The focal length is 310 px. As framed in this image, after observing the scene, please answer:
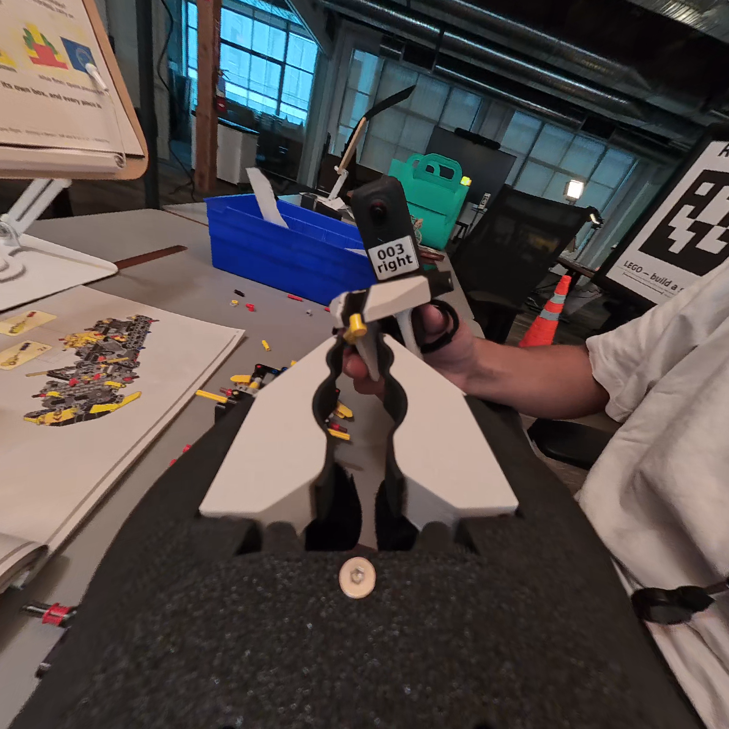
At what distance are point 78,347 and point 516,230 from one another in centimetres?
138.0

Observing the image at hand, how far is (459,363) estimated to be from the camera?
29.3cm

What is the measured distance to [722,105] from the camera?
139.52 inches

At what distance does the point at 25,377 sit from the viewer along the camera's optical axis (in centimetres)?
23.8

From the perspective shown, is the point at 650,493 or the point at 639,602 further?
the point at 650,493

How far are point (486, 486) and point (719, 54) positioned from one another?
6040 mm

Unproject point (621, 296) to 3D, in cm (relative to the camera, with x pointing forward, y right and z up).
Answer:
(65.6, 55.1, 14.6)

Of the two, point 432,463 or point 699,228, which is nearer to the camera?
point 432,463

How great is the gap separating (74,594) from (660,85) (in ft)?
20.423

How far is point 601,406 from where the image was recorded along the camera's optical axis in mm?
391

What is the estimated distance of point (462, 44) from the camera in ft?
14.661

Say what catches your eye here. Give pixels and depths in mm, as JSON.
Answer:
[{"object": "blue bin", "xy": [276, 252], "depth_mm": 477}, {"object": "open instruction booklet", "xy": [118, 374], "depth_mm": 268}, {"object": "yellow pin", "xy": [356, 325], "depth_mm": 136}]

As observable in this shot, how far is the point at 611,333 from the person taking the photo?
387 millimetres

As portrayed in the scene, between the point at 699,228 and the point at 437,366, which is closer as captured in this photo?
the point at 437,366

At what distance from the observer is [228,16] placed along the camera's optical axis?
4.900 metres

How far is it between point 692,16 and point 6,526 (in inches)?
179.28

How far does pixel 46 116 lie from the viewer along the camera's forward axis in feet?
0.918

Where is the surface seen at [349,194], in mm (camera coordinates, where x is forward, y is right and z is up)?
(2567, -126, 1426)
